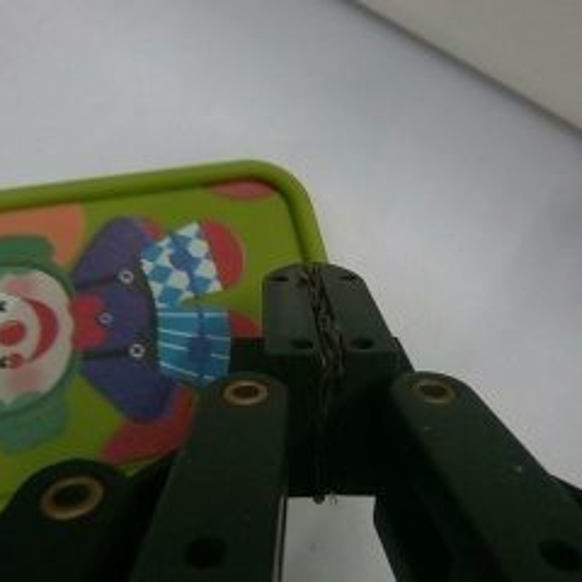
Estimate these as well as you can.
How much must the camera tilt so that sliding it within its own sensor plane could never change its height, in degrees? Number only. 26
